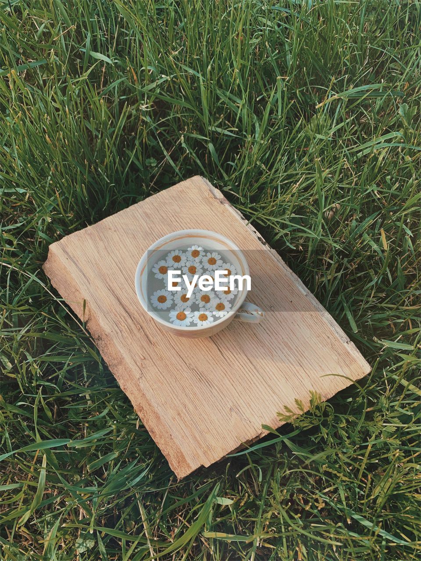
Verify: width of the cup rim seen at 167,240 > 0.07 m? Yes.
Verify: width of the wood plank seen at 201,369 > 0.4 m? No.
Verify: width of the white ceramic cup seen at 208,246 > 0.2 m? No.
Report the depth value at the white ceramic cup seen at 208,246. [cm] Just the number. 68.8
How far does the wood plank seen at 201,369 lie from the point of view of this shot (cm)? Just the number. 68.1
